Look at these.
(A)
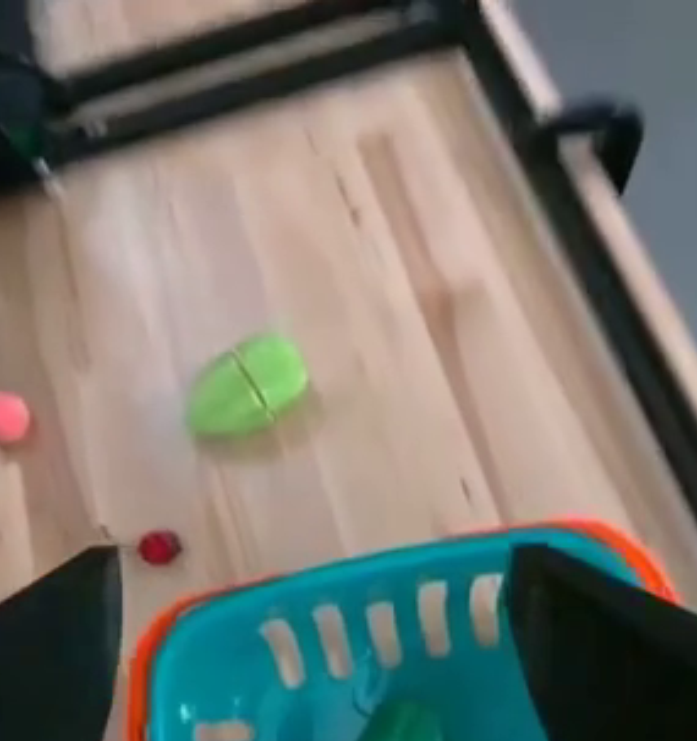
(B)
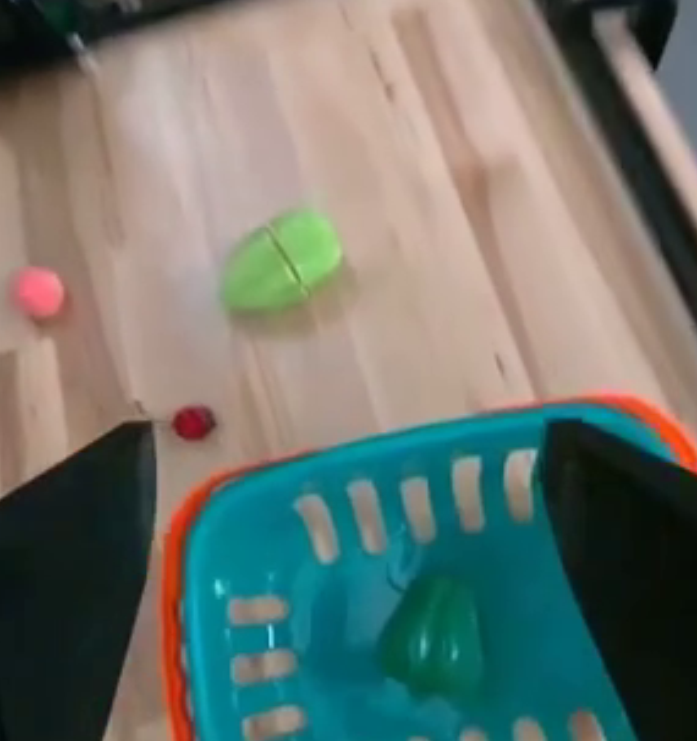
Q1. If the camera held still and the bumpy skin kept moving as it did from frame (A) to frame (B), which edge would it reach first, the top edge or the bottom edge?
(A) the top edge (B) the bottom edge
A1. (A) the top edge

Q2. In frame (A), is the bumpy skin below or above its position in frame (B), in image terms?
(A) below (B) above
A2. (A) below

